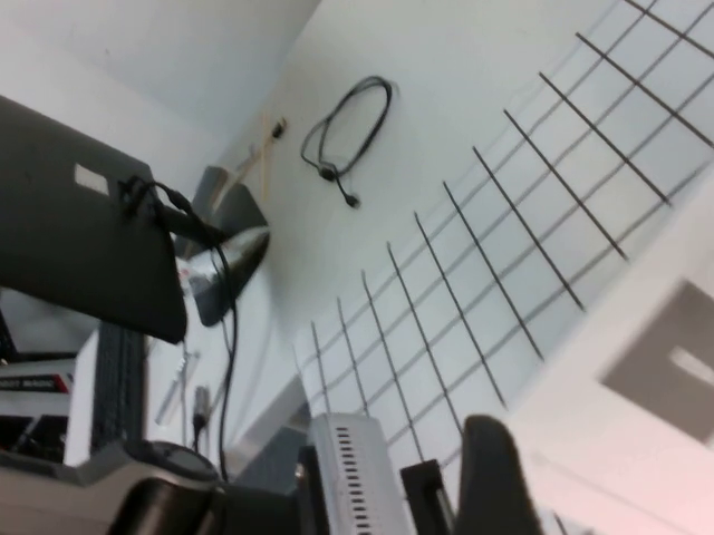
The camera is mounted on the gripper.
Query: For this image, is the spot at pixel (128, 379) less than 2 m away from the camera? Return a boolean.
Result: true
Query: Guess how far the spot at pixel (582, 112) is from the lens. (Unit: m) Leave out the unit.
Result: 0.500
